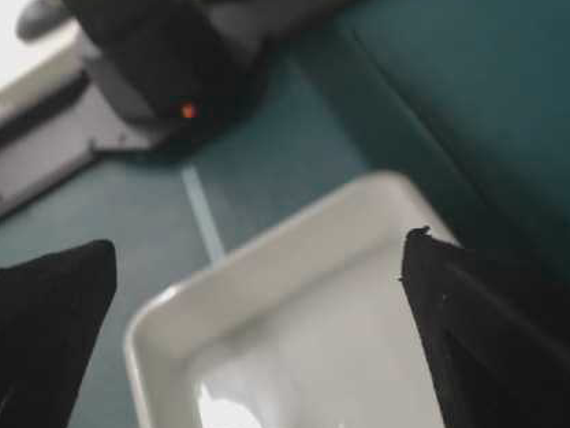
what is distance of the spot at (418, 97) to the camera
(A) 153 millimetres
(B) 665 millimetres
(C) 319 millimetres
(B)

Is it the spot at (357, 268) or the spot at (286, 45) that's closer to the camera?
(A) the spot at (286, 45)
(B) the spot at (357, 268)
(B)

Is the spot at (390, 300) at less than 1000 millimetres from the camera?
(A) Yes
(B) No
(A)

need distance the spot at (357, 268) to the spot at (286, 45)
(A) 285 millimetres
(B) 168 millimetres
(A)

